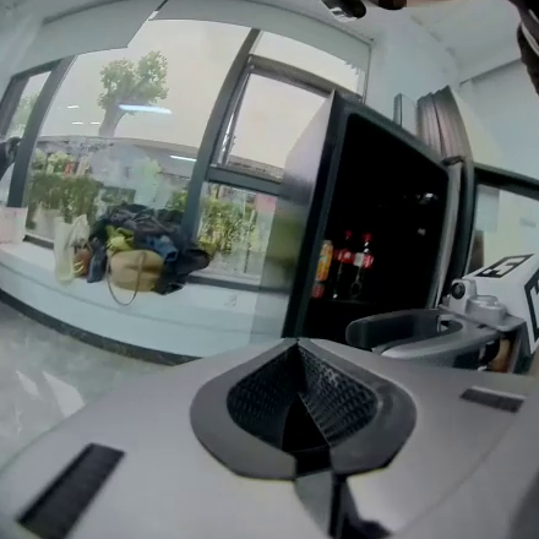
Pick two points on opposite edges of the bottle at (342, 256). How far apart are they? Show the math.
Physical size ≈ 21.2 cm
Edge pixels: (335, 299), (347, 231)
Apparent size = √((347 - 335)² + (299 - 231)²) = 69 px
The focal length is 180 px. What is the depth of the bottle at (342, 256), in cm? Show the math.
Distance from the camera = focal length × physical size / apparent size = 180 × 21.2 / 69 = 55.3 cm
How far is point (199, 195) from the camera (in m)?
0.922
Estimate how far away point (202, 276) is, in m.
1.037
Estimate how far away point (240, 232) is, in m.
1.107
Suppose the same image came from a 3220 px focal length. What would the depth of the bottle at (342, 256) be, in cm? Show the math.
Distance from the camera = focal length × physical size / apparent size = 3220 × 21.2 / 69 = 989.3 cm
